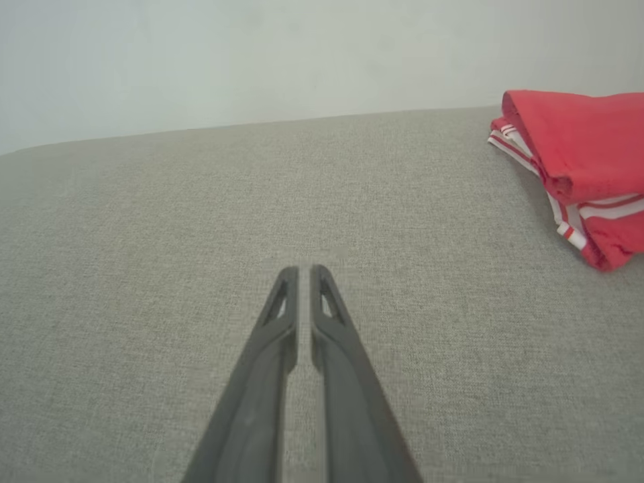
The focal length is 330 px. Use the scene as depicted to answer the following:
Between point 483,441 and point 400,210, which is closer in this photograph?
point 483,441

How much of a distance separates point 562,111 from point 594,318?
0.170 metres

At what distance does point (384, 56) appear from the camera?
1.780 feet

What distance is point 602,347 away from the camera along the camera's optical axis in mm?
165

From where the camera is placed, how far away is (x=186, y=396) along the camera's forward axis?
0.173 metres

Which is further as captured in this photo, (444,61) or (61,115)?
(61,115)

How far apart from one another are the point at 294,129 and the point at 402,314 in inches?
11.72

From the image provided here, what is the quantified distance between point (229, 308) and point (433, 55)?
521 mm

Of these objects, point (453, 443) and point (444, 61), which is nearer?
point (453, 443)

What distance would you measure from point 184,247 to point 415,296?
174 mm

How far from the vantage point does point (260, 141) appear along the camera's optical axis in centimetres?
39.0

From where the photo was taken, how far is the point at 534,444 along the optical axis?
140 millimetres

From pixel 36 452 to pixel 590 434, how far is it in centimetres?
28.1

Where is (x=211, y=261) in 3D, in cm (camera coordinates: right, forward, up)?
(-8.1, 23.9, -1.4)

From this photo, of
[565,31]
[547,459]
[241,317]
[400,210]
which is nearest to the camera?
[547,459]

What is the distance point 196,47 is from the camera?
56.6 centimetres

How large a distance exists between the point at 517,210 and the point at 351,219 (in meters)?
0.120

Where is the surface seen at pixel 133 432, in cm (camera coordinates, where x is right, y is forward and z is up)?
(-10.0, 16.3, -10.1)

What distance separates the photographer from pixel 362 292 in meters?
0.206

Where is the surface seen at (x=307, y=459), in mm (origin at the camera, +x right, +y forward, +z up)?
(-7, 146, -102)

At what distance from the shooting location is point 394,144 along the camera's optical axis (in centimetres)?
34.0

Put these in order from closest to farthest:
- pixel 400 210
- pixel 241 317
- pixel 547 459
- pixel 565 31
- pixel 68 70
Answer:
pixel 547 459, pixel 241 317, pixel 400 210, pixel 565 31, pixel 68 70

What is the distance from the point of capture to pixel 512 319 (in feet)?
0.597
